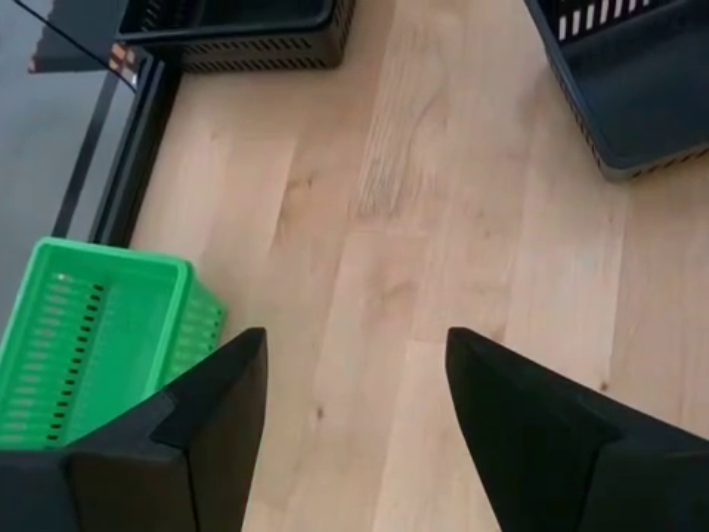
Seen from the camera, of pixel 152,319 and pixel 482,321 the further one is pixel 152,319.
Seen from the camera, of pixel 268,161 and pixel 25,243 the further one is pixel 25,243.
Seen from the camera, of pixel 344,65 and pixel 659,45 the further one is pixel 344,65.
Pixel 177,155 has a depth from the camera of 34 centimeters.
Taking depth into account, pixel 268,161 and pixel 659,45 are 23 centimeters apart.
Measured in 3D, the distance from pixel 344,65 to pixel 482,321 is 19 centimeters.
